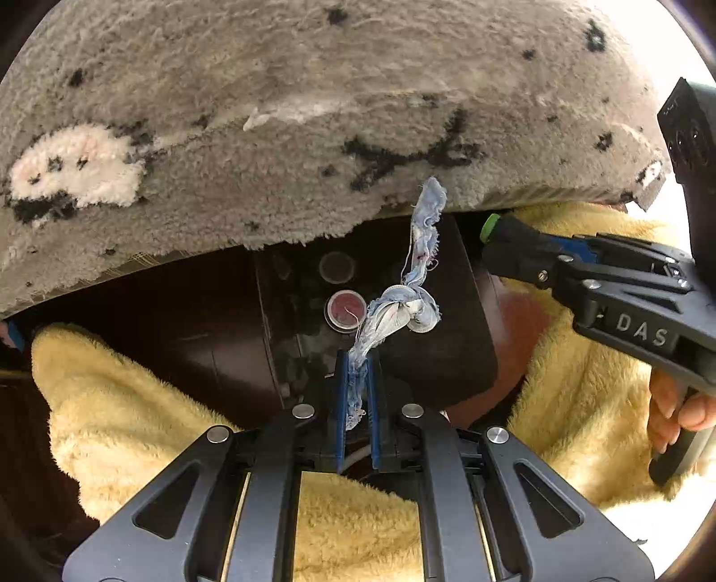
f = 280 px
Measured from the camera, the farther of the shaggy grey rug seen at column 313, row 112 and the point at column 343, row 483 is the point at column 343, row 483.
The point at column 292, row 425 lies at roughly 7.1 centimetres from the camera.
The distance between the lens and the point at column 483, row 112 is 11.7 centimetres.
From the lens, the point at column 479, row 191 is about 17.1 centimetres away.
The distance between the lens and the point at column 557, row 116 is 12.1 centimetres.
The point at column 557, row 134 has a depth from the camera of 13.9 centimetres.
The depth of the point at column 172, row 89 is 6.3 centimetres.
